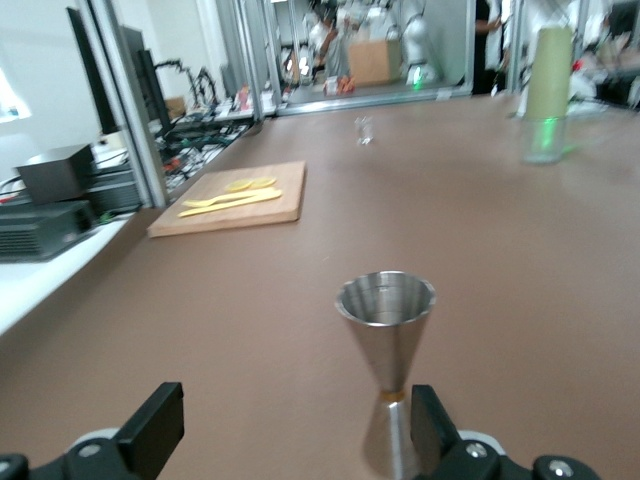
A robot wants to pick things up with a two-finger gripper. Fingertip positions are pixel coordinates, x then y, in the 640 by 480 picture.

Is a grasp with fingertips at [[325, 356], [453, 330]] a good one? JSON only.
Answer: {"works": true}

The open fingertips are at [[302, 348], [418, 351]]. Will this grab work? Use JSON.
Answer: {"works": false, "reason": "finger_hits_object"}

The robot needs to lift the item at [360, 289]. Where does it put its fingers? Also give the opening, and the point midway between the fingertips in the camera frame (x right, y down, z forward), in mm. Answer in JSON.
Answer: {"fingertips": [[325, 331], [450, 328]], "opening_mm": 82, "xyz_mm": [42, 57, 257]}

